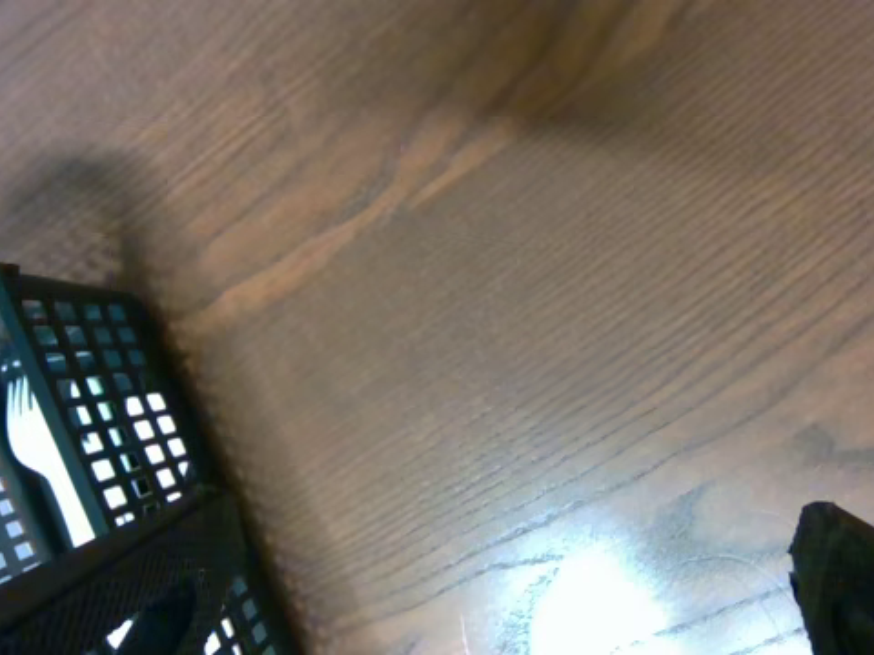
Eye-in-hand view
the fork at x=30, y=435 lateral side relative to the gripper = left
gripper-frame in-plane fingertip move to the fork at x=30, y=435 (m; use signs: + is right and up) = [-0.260, -0.113]
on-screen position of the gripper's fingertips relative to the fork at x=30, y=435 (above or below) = below
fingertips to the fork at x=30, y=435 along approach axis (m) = 0.187
